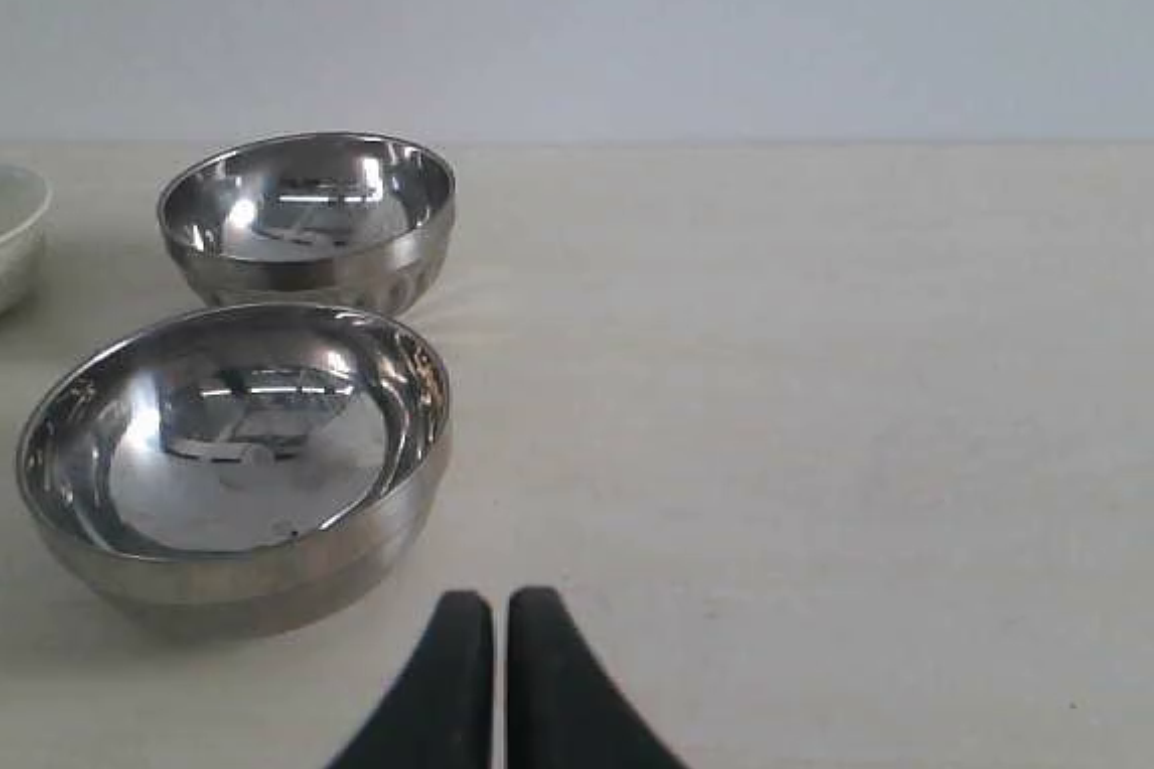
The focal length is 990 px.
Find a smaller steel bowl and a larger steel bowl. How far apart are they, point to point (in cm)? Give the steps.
Smaller steel bowl: pixel (311, 216), depth ≈ 49.3 cm
Larger steel bowl: pixel (234, 459), depth ≈ 38.8 cm
Offset across the image ≈ 11.4 cm
Depth offset = 49.3 - 38.8 = 10.5 cm
Total distance = √(offset across the image² + depth offset²) = √(11.4² + 10.5²) = 15.5 cm
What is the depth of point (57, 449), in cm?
32.5
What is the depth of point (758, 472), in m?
0.396
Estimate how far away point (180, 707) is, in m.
0.312
